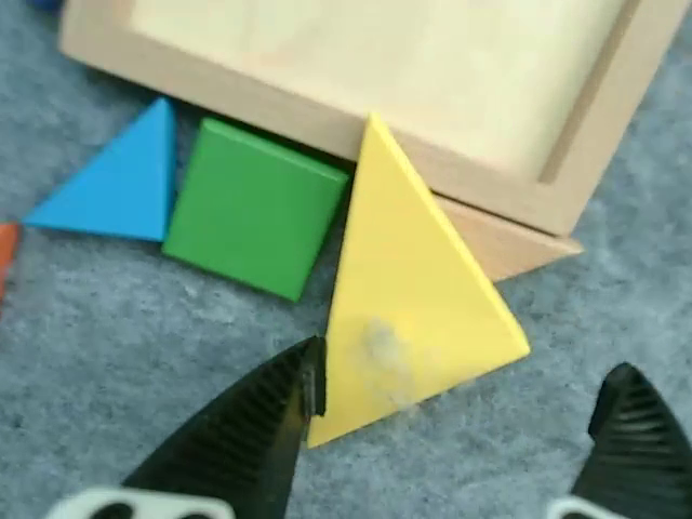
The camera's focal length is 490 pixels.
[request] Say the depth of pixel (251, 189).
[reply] 111 millimetres.
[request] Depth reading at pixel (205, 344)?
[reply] Around 135 millimetres.
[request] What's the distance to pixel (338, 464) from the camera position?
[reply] That's 148 millimetres.
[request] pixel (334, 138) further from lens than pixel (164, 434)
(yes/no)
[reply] No.
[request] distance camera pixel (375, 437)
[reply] It's roughly 144 millimetres from the lens.
